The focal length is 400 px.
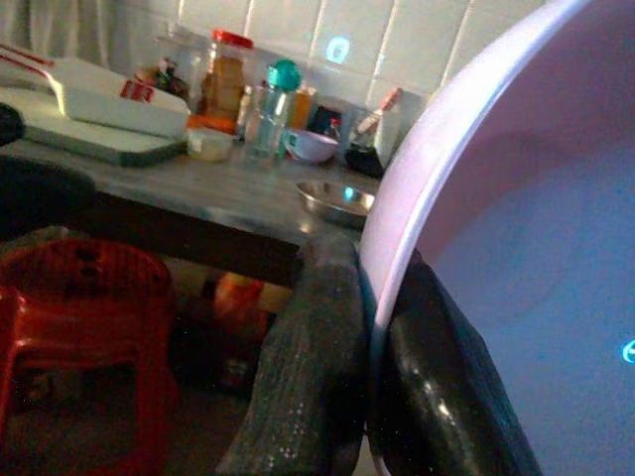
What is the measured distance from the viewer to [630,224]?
13.4 centimetres

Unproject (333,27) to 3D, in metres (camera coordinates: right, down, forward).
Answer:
(0.042, -0.541, 1.043)

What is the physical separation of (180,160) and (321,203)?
0.947 feet

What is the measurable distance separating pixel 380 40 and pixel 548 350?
1.06m

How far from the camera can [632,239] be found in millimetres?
135

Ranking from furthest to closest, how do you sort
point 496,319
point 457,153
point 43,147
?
point 43,147, point 496,319, point 457,153

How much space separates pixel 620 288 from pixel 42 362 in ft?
2.59

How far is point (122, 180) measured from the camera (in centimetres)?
50.8

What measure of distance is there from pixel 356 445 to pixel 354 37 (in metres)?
1.13

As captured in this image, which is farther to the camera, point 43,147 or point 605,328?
point 43,147

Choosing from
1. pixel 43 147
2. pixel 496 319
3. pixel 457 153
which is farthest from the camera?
pixel 43 147

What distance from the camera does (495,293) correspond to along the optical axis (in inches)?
5.43

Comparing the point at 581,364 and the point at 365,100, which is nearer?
the point at 581,364

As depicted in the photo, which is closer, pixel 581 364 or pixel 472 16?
pixel 581 364

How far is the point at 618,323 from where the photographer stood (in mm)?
143

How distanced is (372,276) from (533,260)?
94 millimetres

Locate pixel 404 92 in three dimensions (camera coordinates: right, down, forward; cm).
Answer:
(23.4, -38.3, 108.2)

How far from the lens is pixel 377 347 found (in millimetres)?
65

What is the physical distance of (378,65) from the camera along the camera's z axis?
1068 millimetres

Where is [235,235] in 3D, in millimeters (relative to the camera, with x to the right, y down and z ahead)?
(-102, 2, 495)

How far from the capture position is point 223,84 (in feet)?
3.25

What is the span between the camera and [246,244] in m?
0.50

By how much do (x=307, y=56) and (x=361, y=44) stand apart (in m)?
0.15
